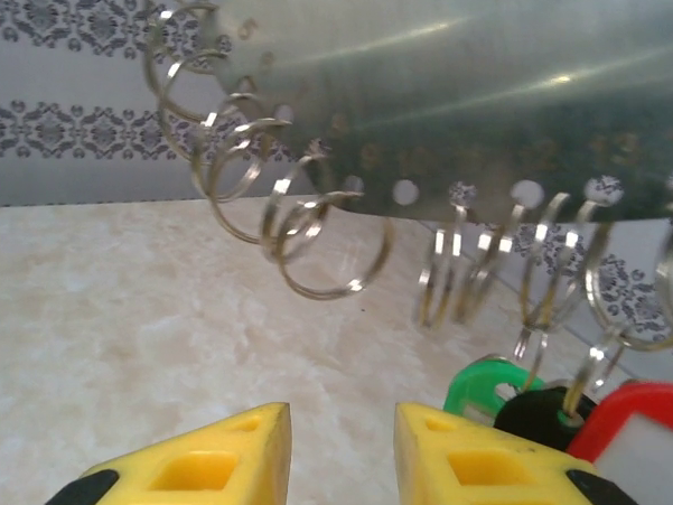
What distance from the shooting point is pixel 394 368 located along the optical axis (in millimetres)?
433

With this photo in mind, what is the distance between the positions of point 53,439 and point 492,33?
13.72 inches

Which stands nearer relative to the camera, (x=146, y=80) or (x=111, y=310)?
(x=111, y=310)

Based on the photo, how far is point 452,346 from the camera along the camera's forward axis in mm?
487

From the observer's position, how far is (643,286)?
1.761ft

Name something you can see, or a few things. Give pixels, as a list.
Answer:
- red-headed key [645, 411]
- green-headed key [489, 384]

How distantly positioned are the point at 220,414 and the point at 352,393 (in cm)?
11.7

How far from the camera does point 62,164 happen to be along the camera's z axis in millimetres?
573

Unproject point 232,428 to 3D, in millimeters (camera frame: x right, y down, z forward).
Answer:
(-18, 31, 78)

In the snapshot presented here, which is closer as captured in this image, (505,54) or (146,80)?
(505,54)

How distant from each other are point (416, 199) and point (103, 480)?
0.209 ft

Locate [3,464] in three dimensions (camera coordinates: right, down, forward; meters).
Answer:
(-0.206, 0.131, 0.271)

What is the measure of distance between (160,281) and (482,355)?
35.6 centimetres

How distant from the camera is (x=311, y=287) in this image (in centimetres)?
52.0

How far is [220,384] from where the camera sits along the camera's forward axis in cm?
36.5

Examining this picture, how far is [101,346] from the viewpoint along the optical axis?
0.37m

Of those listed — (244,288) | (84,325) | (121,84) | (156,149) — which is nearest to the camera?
(84,325)

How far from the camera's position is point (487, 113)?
0.07m
